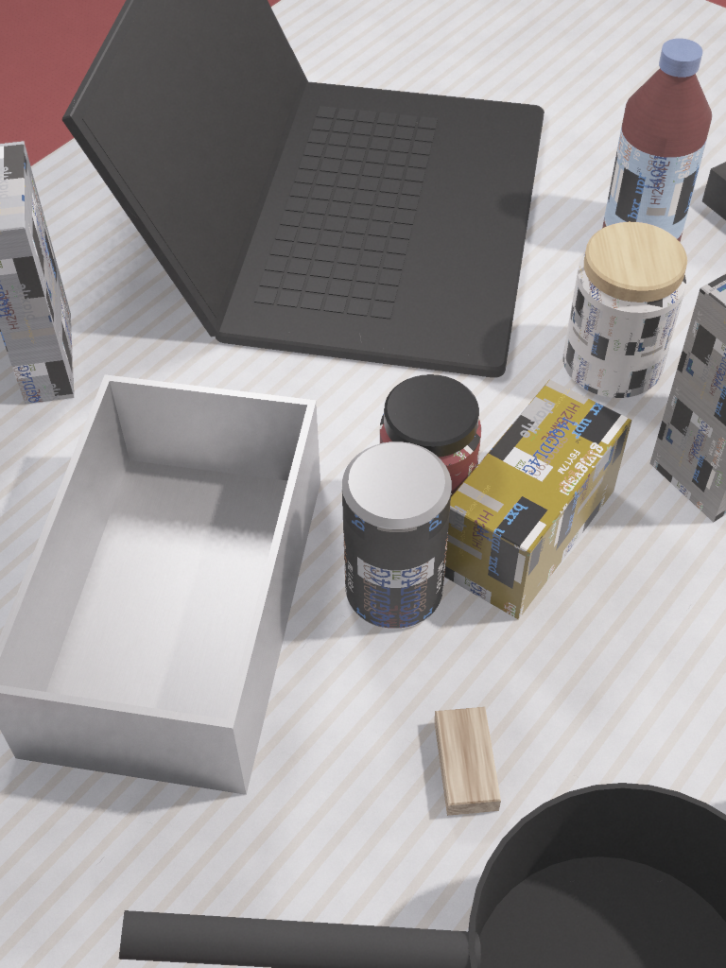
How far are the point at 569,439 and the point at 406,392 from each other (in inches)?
4.50

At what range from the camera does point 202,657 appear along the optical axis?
797 mm

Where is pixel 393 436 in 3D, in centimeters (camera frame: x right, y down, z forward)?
(1.9, -3.0, 77.2)

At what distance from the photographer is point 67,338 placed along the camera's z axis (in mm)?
949

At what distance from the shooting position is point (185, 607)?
0.821m

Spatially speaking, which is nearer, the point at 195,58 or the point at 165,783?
the point at 165,783

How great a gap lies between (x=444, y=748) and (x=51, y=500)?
0.340m

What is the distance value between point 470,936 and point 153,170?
0.584 meters

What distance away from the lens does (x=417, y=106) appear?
114.2 centimetres

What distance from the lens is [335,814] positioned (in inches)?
28.94

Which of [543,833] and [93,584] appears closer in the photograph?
[543,833]

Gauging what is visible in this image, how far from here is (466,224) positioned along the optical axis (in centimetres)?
104.0

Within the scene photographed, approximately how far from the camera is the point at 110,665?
79.5 centimetres

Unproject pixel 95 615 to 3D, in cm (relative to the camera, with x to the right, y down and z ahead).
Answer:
(-17.9, 8.8, 81.7)

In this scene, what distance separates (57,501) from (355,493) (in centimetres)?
19.1

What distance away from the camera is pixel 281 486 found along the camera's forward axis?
0.882 m

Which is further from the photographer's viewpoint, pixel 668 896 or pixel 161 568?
pixel 161 568
